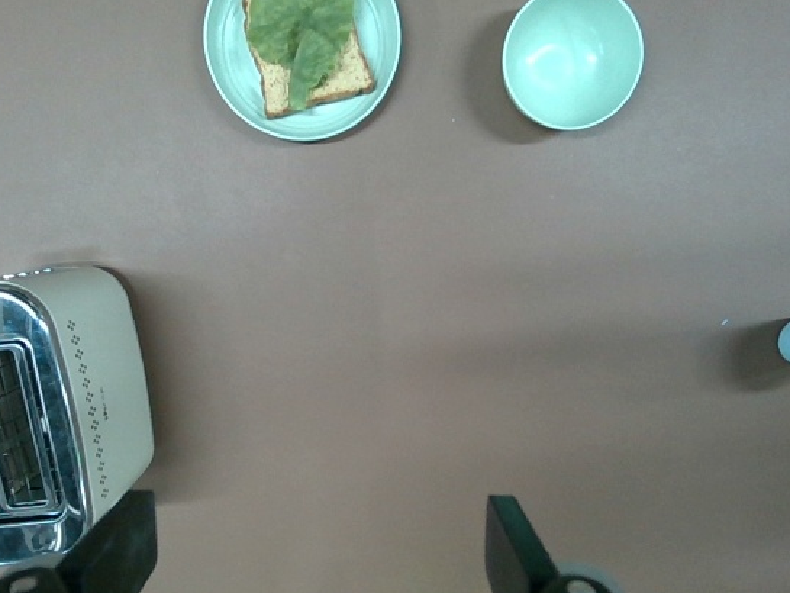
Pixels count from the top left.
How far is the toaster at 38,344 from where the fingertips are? 392 millimeters.
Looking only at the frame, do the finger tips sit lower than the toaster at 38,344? Yes.
